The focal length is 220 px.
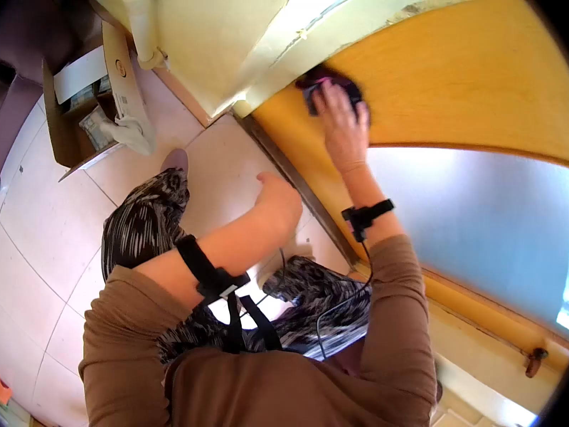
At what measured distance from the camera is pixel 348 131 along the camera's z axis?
1.107 feet

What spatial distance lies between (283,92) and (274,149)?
313 millimetres

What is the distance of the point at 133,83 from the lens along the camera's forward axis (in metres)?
0.398

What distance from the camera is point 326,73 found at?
283 millimetres

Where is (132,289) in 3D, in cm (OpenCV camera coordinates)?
(-13.9, 7.1, 15.7)

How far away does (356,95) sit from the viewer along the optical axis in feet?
0.948

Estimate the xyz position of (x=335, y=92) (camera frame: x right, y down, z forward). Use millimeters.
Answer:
(83, -189, 302)

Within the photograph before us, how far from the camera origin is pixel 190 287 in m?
0.190

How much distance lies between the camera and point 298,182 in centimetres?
76.1

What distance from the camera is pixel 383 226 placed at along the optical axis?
0.338m

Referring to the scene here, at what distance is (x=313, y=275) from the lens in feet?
2.259

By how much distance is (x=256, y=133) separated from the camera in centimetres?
68.4

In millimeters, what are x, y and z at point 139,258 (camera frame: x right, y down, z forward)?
(-154, 48, 195)
